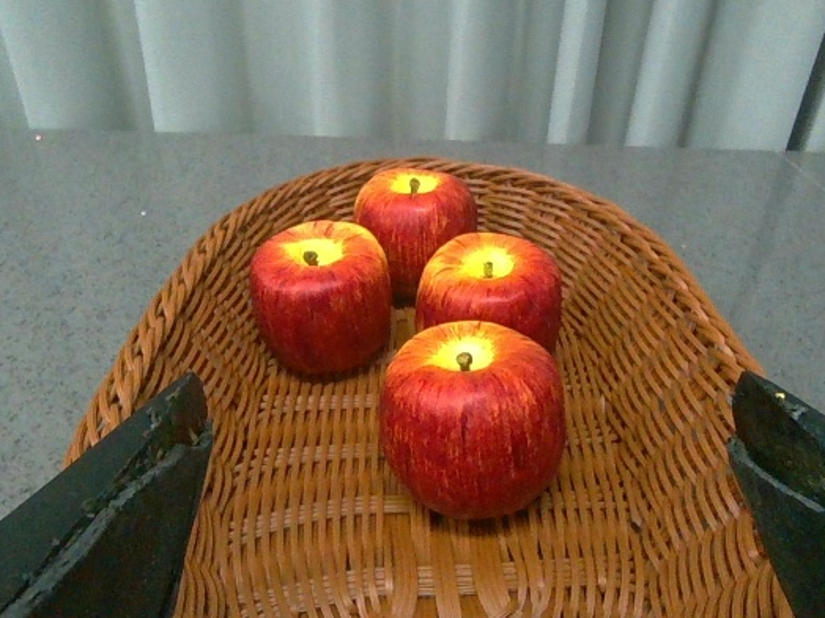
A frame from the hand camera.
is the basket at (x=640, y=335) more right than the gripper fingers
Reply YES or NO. YES
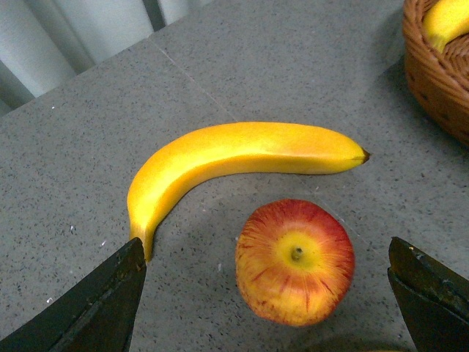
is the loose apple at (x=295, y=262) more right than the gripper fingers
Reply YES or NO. YES
